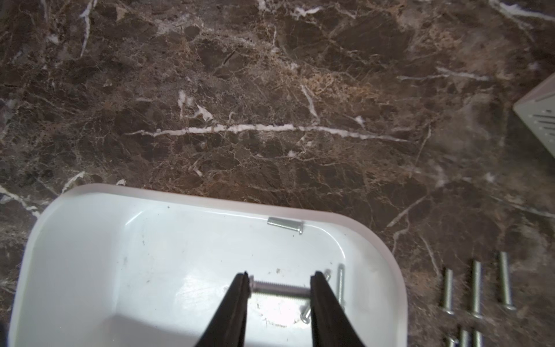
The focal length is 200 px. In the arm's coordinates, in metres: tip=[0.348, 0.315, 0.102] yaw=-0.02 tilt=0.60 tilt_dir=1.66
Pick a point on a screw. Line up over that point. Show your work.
Screw: at (503, 259)
Spot straight below the gripper: (283, 246)
Gap right in the picture: about 0.190 m
Gap up in the picture: about -0.007 m
Picture right, in the arm's axes = (cos(yaw), sin(yaw)) = (cos(-0.02), sin(-0.02)) = (1.000, -0.020)
Picture up, in the arm's axes = (-sin(yaw), cos(yaw)) = (0.020, 1.000)
Move = gap right * picture right + gap up * picture up = 0.190 * (1.000, -0.020) + (-0.007) * (0.020, 1.000) = (0.190, -0.011) m
New position = tip + move = (0.348, 0.315) + (0.190, -0.011) = (0.538, 0.304) m
Length of the move = sqrt(0.190^2 + (-0.011)^2) = 0.190 m
Lined up to begin with (within 0.02 m)? 0.190 >= 0.02, so no
